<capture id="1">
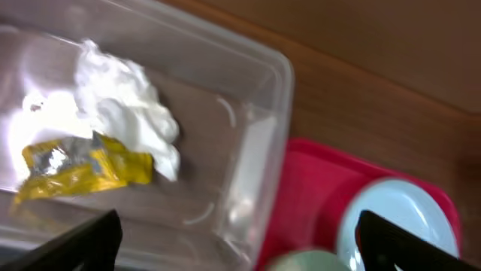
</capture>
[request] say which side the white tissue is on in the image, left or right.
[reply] left
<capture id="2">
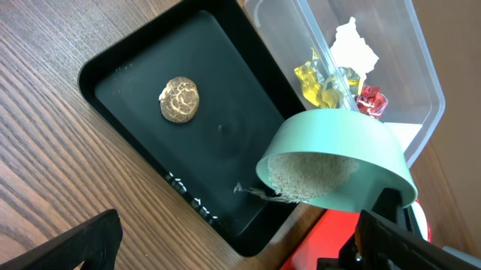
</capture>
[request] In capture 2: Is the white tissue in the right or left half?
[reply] right
